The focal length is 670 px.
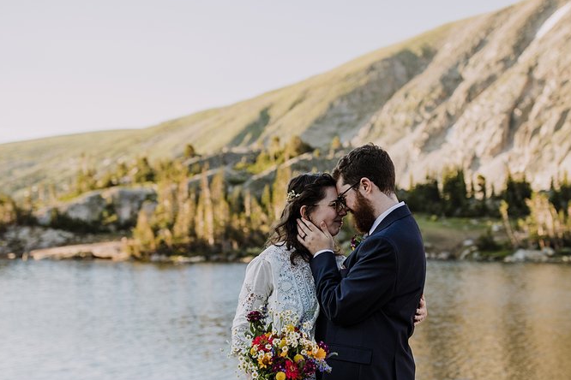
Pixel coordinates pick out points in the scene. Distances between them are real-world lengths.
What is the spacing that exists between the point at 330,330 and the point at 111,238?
7861 centimetres

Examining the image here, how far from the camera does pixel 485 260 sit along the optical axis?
54.2 m

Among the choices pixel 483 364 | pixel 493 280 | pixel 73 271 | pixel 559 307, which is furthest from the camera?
pixel 73 271

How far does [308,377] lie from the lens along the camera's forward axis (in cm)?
419

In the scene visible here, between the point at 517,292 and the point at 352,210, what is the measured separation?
99.6ft

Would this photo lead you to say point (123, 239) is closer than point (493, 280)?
No

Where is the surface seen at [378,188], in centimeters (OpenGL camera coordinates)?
(64, 1, -454)

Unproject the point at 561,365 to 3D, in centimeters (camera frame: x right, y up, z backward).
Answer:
(703, -449, -1647)

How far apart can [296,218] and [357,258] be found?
25.0 inches

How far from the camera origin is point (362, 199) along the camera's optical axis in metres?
4.56

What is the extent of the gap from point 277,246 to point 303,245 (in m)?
0.20

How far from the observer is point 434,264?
164ft

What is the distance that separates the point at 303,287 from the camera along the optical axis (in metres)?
4.77

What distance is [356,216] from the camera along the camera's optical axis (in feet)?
15.3

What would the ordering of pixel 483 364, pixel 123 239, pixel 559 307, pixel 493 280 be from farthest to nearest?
1. pixel 123 239
2. pixel 493 280
3. pixel 559 307
4. pixel 483 364

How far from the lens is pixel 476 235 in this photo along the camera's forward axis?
64293mm

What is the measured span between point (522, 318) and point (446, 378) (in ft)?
32.9

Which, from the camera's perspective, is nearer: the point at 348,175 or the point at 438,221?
the point at 348,175

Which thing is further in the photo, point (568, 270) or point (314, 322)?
point (568, 270)

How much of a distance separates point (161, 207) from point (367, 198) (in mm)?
78104

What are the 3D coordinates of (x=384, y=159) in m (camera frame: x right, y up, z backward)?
(0.67, 0.21, -4.52)

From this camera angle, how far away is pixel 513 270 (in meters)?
45.5

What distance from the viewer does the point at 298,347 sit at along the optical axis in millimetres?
4217
